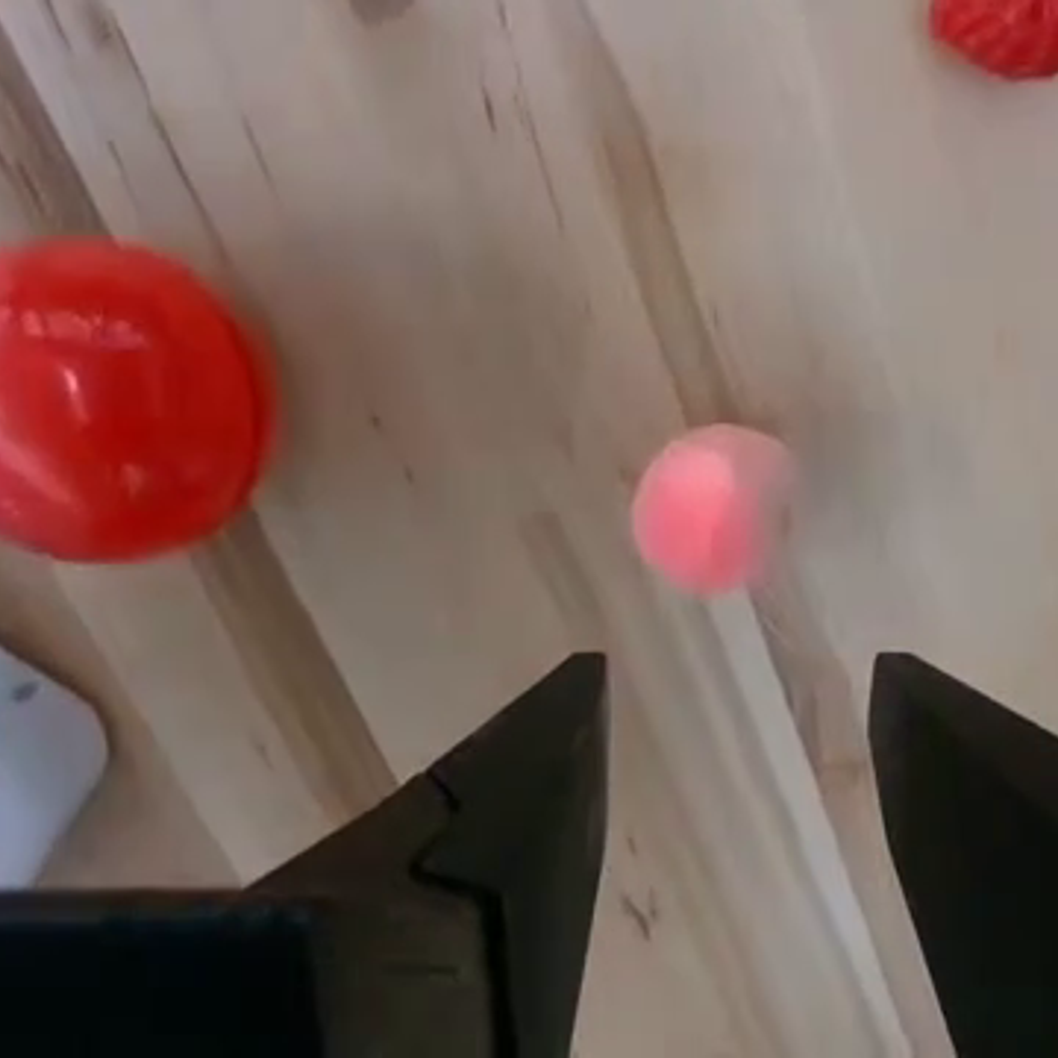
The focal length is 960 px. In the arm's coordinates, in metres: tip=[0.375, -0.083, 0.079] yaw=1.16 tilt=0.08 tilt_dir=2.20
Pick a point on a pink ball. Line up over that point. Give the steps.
Pink ball: pixel (718, 474)
Going straight down, the gripper lands at: (714, 541)
Error right in the image ≈ 0.000 m
Error up in the image ≈ 0.012 m
Image right, in the arm's axes = (cos(yaw), sin(yaw)) = (cos(1.16), sin(1.16)) = (0.399, 0.917)
Image up, in the arm's axes = (-sin(yaw), cos(yaw)) = (-0.917, 0.399)
Move = error right * image right + error up * image up = 0.000 * (0.399, 0.917) + 0.012 * (-0.917, 0.399) = (-0.011, 0.005) m
Goal = tip + move = (0.375, -0.083) + (-0.011, 0.005) = (0.364, -0.078) m
Distance to move = sqrt((-0.011)^2 + 0.005^2) = 0.012 m
Lined up to begin with (within 0.02 m)? 0.012 < 0.02, so yes
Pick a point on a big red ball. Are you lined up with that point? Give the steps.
Big red ball: pixel (86, 392)
Going straight down, the gripper lands at: (714, 541)
Error right in the image ≈ -0.099 m
Error up in the image ≈ 0.031 m
Image right, in the arm's axes = (cos(yaw), sin(yaw)) = (cos(1.16), sin(1.16)) = (0.399, 0.917)
Image up, in the arm's axes = (-sin(yaw), cos(yaw)) = (-0.917, 0.399)
Move = error right * image right + error up * image up = -0.099 * (0.399, 0.917) + 0.031 * (-0.917, 0.399) = (-0.068, -0.078) m
Goal = tip + move = (0.375, -0.083) + (-0.068, -0.078) = (0.307, -0.161) m
Distance to move = sqrt((-0.068)^2 + (-0.078)^2) = 0.103 m
Lined up (within 0.02 m)? 0.103 >= 0.02, so no
